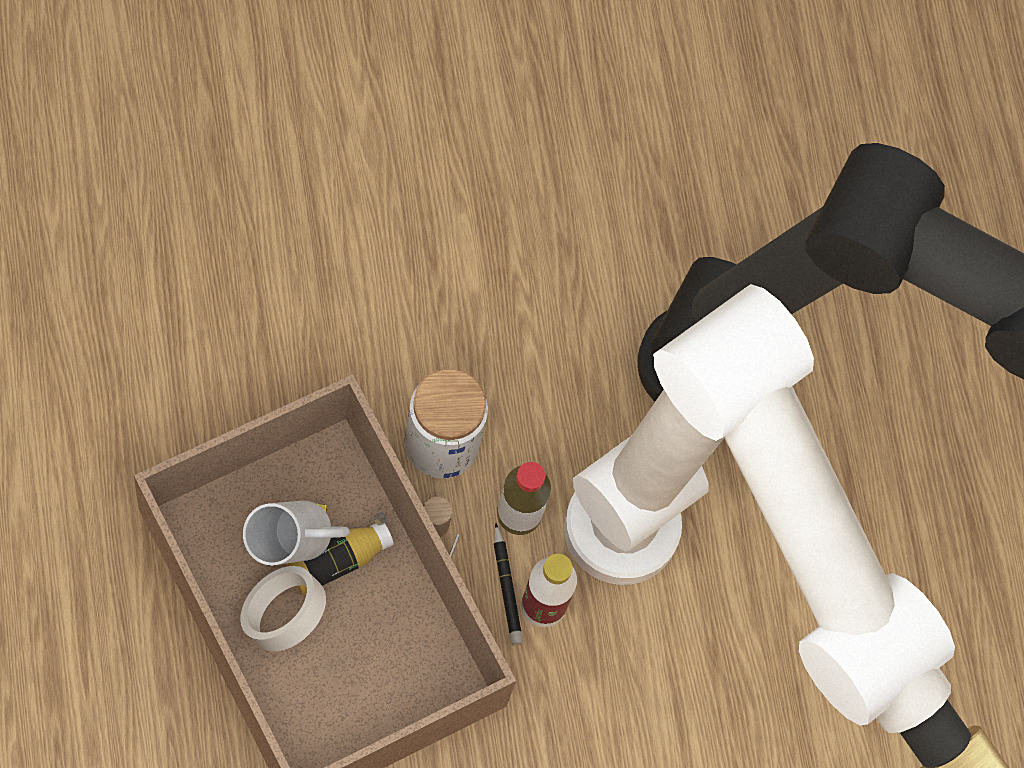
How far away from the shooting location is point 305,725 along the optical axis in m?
2.930

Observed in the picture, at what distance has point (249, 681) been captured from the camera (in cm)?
294.1

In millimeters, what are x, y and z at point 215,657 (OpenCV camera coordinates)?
(-319, 294, 2925)

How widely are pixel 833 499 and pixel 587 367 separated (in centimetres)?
68.5

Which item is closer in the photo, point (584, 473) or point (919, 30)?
point (584, 473)

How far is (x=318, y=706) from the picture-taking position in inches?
115.69

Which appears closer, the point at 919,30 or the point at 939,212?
the point at 939,212

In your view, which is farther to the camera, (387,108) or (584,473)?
(387,108)

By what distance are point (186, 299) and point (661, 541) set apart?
1.984ft

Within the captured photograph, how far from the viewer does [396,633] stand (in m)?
2.974

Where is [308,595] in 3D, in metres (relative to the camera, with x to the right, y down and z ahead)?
(-0.216, 0.224, 2.881)

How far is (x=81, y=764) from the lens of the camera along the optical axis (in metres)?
2.898

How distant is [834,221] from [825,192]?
0.660 meters

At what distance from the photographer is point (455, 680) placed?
2.962 m

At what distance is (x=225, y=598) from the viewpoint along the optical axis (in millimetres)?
2970

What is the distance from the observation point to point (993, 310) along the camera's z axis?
2.585 m

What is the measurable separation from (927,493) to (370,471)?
2.075 feet

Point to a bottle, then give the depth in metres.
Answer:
(346, 554), 2.956 metres
